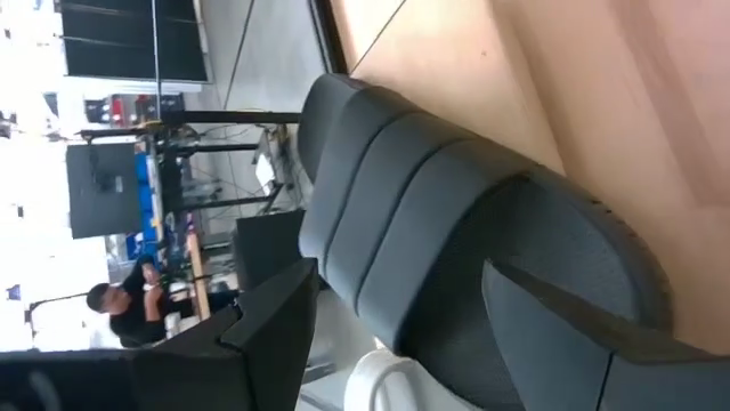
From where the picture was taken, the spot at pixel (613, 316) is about 69 mm away.
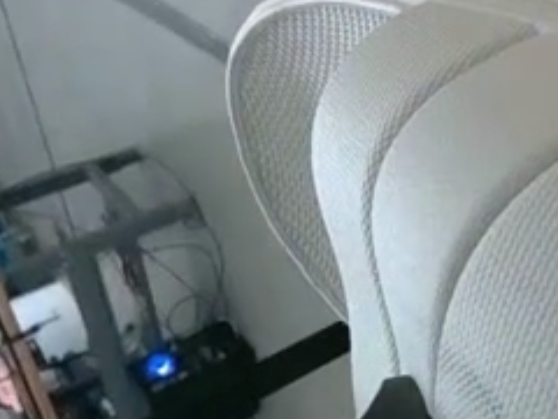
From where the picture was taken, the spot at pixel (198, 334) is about 3396 mm away.
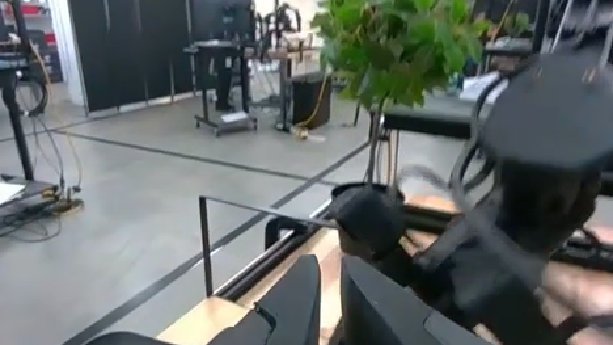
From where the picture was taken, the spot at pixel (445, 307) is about 258 mm away.
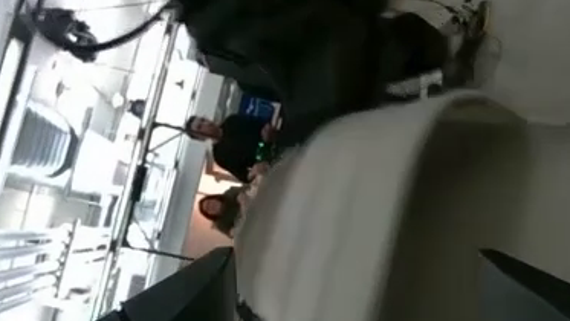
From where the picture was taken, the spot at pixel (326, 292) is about 151 mm away.
